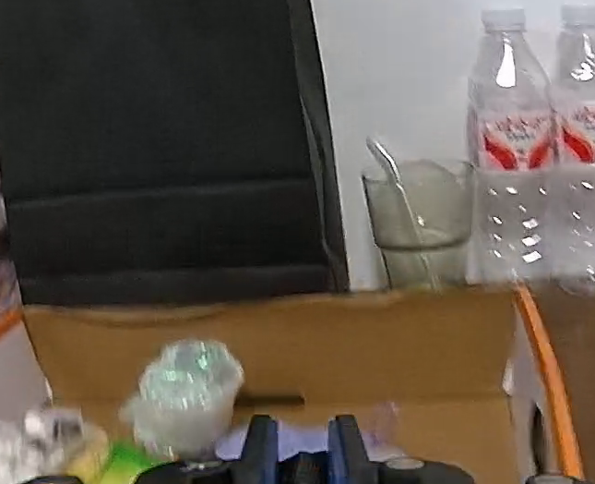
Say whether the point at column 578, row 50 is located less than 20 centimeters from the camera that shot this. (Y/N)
N

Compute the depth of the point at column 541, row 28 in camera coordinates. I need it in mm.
495 millimeters

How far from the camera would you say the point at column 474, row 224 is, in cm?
51.2 centimeters

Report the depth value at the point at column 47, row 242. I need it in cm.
50.7 centimeters

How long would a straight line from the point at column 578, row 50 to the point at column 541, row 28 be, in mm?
43 millimeters

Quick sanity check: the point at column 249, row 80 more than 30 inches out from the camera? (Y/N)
N

